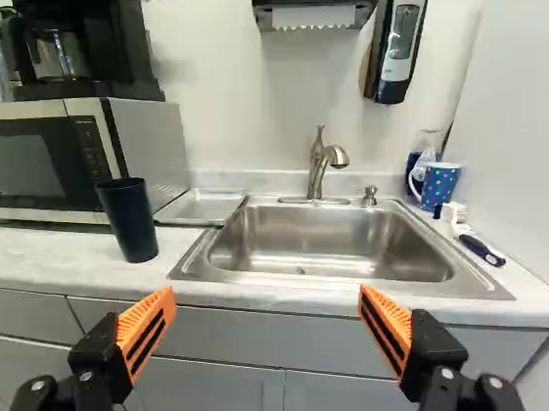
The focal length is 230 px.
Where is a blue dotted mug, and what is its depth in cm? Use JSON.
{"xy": [441, 175], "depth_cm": 68.4}
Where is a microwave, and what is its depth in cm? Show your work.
Pixel: (30, 160)
Endpoints: (61, 99), (70, 222)
Size in pixels = √((70 − 61)² + (222 − 99)²) = 123 px
True size ≈ 29.3 cm
Distance = focal length × true size ÷ size in pixels = 230 × 29.3 ÷ 123 = 54.8 cm
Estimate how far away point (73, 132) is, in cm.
49.6
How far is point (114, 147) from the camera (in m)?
0.513
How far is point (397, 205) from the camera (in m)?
0.791
